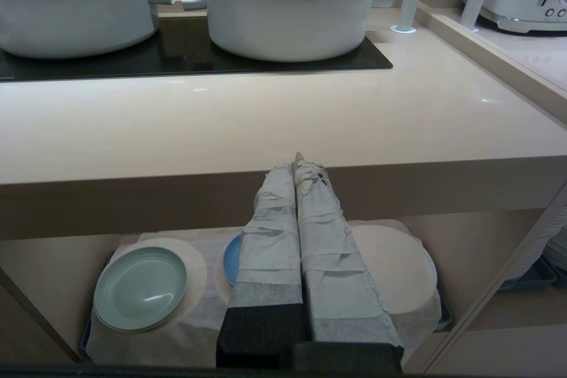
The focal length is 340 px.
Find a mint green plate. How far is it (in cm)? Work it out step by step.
Location: (142, 285)
Opposite edges: (95, 289), (185, 289)
Span in pixels = 185 - 95 = 90 px
Real span ≈ 18.7 cm
Distance from the camera = focal length × real span / span in pixels = 340 × 18.7 / 90 = 70.6 cm
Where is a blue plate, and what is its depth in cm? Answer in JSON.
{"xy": [230, 258], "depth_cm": 75.6}
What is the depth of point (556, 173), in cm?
42.0
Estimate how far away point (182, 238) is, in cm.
82.3
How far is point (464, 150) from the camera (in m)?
0.400
